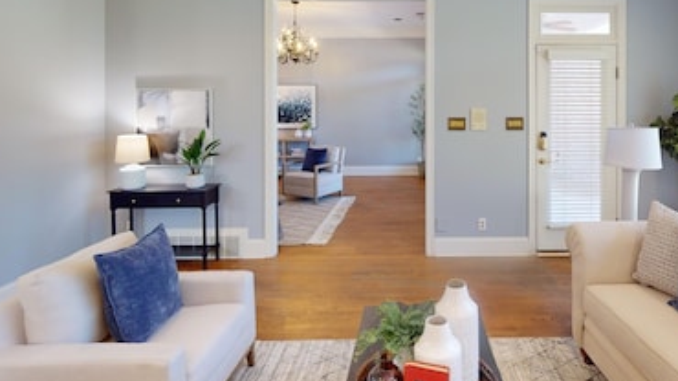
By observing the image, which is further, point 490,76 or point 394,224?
point 394,224

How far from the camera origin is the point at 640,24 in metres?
3.65

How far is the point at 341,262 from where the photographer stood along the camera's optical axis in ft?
13.9

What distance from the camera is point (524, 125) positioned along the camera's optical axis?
3.98m

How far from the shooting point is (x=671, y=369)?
61.0 inches

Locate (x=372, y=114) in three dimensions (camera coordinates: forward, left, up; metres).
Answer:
(9.33, -0.77, 1.60)

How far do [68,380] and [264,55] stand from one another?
3076 millimetres

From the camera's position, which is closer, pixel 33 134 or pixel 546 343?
pixel 546 343

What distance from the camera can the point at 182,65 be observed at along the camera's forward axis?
4.36m

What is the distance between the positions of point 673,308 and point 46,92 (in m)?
4.42

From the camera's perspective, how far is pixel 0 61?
349 centimetres

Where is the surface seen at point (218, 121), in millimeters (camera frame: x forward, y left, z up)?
(4400, 1056, 661)

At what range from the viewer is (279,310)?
337 centimetres

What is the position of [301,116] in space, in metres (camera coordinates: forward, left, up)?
(9.40, 0.67, 1.55)

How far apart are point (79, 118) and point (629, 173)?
4.38 m

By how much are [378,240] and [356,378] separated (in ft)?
10.6

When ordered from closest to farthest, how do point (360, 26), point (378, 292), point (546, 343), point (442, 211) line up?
point (546, 343) < point (378, 292) < point (442, 211) < point (360, 26)

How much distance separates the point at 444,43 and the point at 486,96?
629mm

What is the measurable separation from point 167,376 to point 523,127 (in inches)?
134

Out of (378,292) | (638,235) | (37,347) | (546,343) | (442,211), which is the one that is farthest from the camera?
(442,211)

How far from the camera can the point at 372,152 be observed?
371 inches

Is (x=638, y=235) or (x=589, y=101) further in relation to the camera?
(x=589, y=101)

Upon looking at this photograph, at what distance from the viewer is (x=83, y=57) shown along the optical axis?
4215 mm
